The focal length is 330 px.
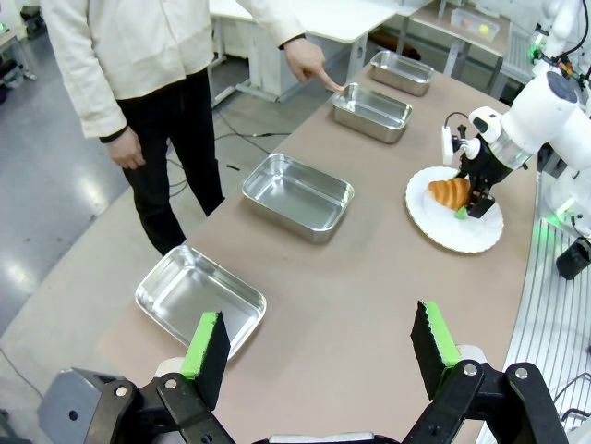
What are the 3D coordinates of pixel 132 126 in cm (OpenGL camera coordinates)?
(-45.5, 28.1, -83.3)

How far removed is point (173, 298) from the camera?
1.705 ft

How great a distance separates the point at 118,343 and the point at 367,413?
15.94 inches

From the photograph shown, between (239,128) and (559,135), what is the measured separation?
1.97 meters

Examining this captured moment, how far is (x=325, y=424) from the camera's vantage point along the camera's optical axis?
16.61 inches

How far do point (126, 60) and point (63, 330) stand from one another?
1.36 m

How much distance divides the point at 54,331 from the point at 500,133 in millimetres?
1888

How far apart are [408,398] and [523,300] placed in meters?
0.47

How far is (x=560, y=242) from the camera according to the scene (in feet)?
2.56

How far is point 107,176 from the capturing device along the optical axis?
1881mm

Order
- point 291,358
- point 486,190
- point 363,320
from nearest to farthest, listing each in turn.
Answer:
1. point 291,358
2. point 363,320
3. point 486,190

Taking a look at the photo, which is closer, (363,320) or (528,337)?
(363,320)

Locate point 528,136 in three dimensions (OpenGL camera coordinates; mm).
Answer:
(372, 144, -430)

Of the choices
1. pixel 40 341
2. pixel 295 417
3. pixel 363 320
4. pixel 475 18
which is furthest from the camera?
pixel 475 18

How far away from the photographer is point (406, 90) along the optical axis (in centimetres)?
88.6

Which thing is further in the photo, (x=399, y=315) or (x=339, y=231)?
(x=339, y=231)

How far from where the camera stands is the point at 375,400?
442 millimetres

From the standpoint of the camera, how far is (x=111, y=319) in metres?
1.39

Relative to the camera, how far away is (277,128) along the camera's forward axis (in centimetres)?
216.1

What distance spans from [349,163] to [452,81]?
1.920ft

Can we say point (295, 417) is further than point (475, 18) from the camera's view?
No

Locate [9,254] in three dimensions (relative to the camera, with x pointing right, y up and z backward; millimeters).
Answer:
(-1750, -170, -1511)

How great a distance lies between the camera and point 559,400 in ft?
1.72
